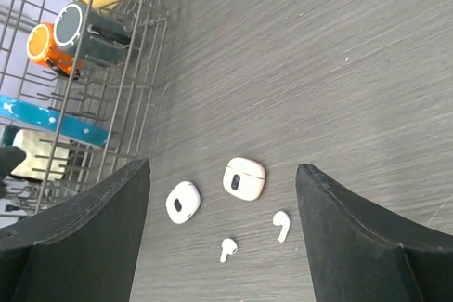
Operator: Check: the white charging case seen at (184, 200) lies to the left of the end effector? (yes/no)
Robot: yes
Operator: Could you work out how far sideways the hand has to go to line up with the tiny white stemmed earbud seen at (280, 218), in mm? Roughly is fine.
Robot: right: 58 millimeters
Operator: For this image, determine the depth of the tiny white stemmed earbud seen at (280, 218). [mm] Roughly is fine.
Robot: 381 millimeters
Operator: What's the remaining forward stroke to the white charging case seen at (184, 200), in mm? Roughly is fine.
Robot: 149 millimeters
